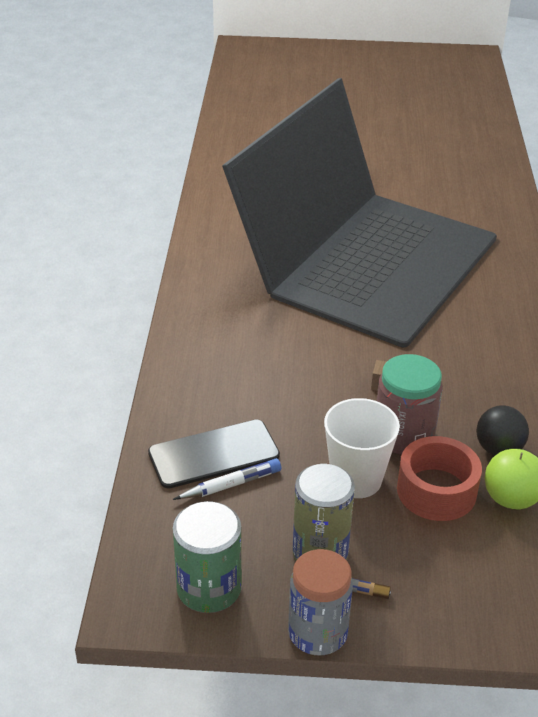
Query: Can you estimate how far the phone at x=212, y=453 is from the battery at x=371, y=589?
Result: It comes to 0.29 m.
Query: From the camera, how far is the battery at x=371, y=589?
Result: It's 1.20 m away.
Query: which one is more distant the phone at x=212, y=453 or the laptop at x=344, y=227
Result: The laptop is farther.
Query: Please estimate how far point x=195, y=488 lies from the laptop at x=344, y=227.
Result: roughly 0.64 m
Query: Which object, point x=293, y=120 or point x=231, y=596, has more distance to the camera?
Result: I think point x=293, y=120.
Query: closer one? point x=319, y=628 / point x=195, y=488
Result: Closer: point x=319, y=628
Query: Report the depth value at point x=363, y=392.
Result: Close to 1.48 m.
